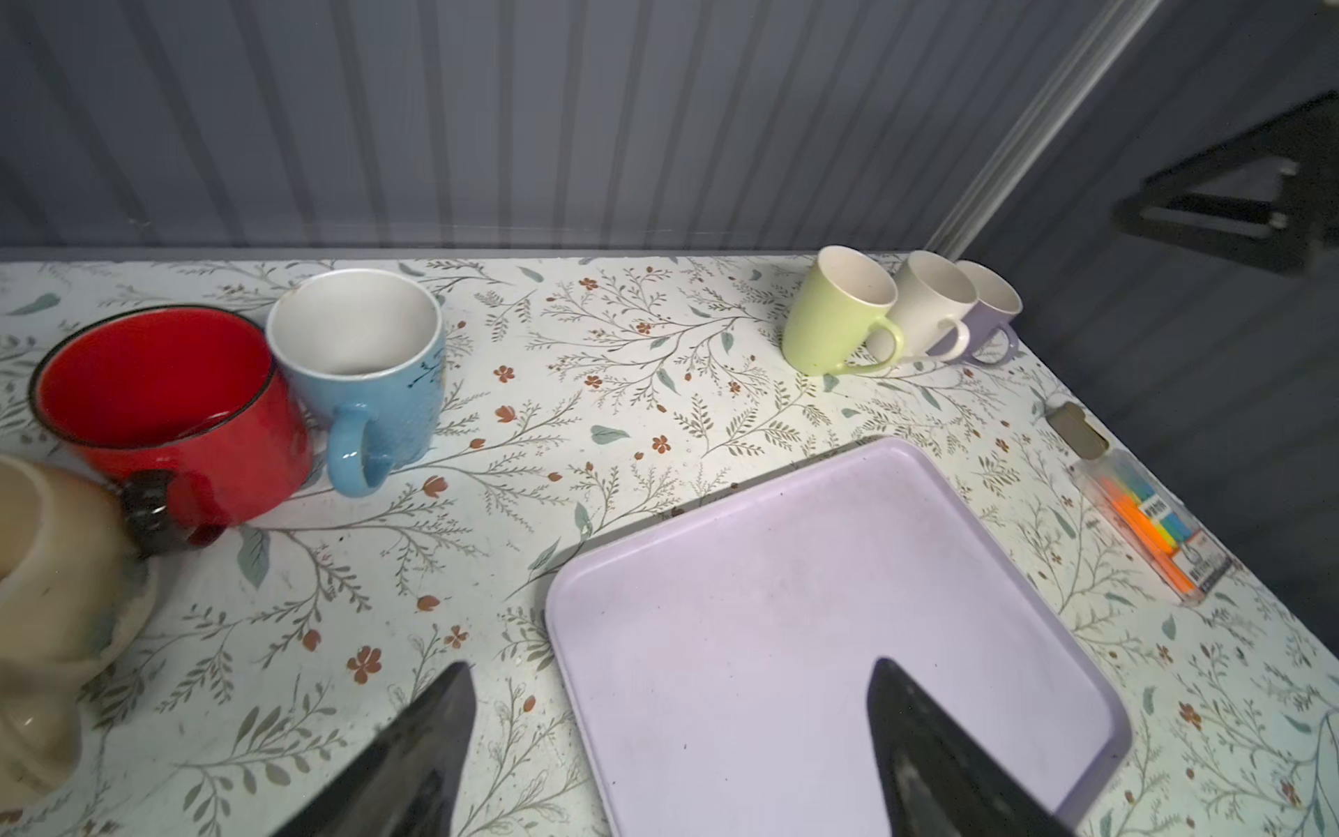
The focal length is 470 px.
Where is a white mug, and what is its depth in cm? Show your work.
Position in the image: (936, 306)
Edges: (924, 355), (940, 256)
Size in pixels = sqrt((940 - 924)^2 + (355 - 256)^2) = 100 px
Real size ≈ 10.5 cm
Depth = focal length * real size / size in pixels = 470 * 10.5 / 100 = 49.4 cm
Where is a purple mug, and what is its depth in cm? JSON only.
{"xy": [997, 306], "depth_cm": 56.1}
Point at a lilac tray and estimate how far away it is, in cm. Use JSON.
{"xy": [722, 626], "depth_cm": 31.8}
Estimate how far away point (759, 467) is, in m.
0.41
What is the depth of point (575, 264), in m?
0.50
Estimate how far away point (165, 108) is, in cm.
33.8
